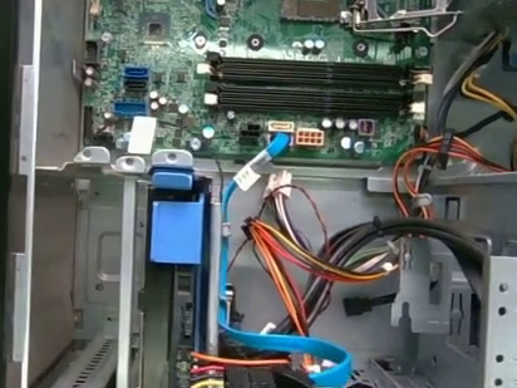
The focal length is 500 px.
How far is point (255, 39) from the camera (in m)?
0.352
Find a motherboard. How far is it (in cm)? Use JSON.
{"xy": [229, 34], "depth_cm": 35.3}
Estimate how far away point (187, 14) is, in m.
0.353
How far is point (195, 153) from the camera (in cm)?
35.6
